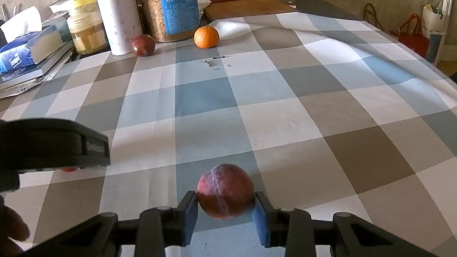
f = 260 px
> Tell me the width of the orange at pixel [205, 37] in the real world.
about 38 millimetres
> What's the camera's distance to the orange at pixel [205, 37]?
about 366 millimetres
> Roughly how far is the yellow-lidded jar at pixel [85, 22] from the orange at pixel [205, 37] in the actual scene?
about 248 millimetres
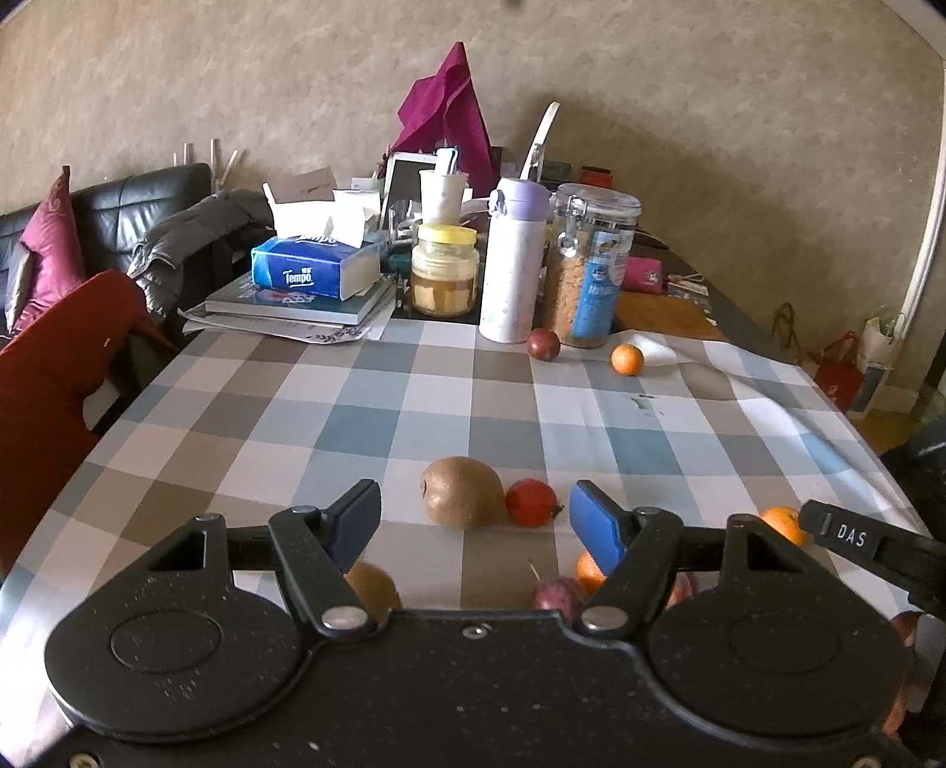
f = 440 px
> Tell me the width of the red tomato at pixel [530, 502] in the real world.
about 34 millimetres
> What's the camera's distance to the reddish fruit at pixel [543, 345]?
about 484 millimetres
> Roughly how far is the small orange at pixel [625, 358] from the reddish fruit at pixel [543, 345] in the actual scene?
about 96 millimetres
